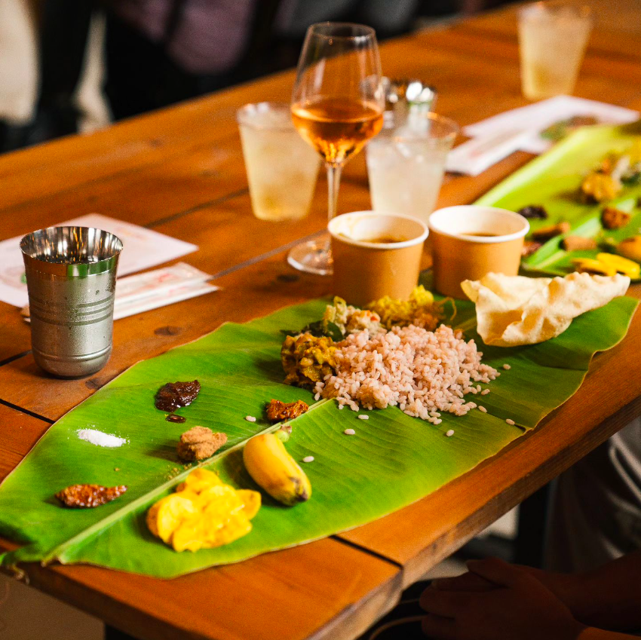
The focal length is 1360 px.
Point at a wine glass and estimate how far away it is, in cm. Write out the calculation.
Position in the image: (335, 110)
Endpoints: (314, 273), (346, 24)
Size in pixels = sqrt((346 - 314)^2 + (273 - 24)^2) = 251 px
Actual size ≈ 19.9 cm
Depth = focal length * actual size / size in pixels = 1360 * 19.9 / 251 = 107.8 cm
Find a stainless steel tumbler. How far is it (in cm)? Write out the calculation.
Position in the image: (72, 298)
Endpoints: (70, 227), (72, 376)
Size in pixels = sqrt((72 - 70)^2 + (376 - 227)^2) = 149 px
Actual size ≈ 10.0 cm
Depth = focal length * actual size / size in pixels = 1360 * 10.0 / 149 = 91.3 cm
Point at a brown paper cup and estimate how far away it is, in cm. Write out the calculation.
Position in the image: (375, 255)
Endpoints: (334, 279), (426, 227)
Size in pixels = sqrt((426 - 334)^2 + (279 - 227)^2) = 106 px
Actual size ≈ 7.9 cm
Depth = focal length * actual size / size in pixels = 1360 * 7.9 / 106 = 101.4 cm
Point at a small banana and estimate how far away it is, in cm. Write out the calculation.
Position in the image: (276, 470)
Endpoints: (249, 440), (304, 501)
Size in pixels = sqrt((304 - 249)^2 + (501 - 440)^2) = 82 px
Actual size ≈ 4.8 cm
Depth = focal length * actual size / size in pixels = 1360 * 4.8 / 82 = 79.6 cm
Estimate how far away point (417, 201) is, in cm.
118.6
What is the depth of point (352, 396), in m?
0.891
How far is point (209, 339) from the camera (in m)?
0.983
